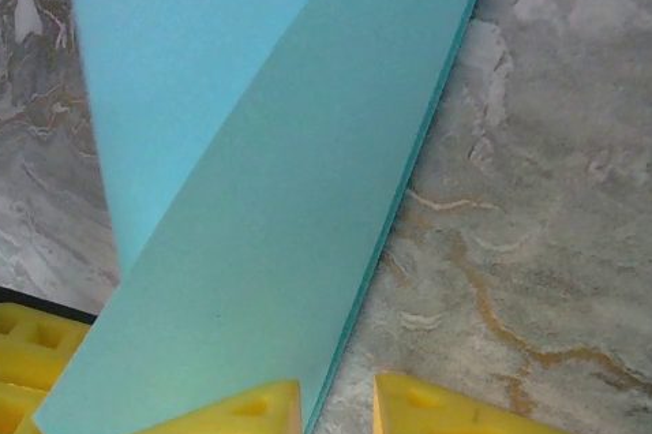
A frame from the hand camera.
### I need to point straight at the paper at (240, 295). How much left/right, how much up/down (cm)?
1.7 centimeters left, then 1.6 centimeters up

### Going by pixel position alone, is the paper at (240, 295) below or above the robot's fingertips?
above

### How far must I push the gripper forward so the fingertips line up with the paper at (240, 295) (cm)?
1.0 centimeters

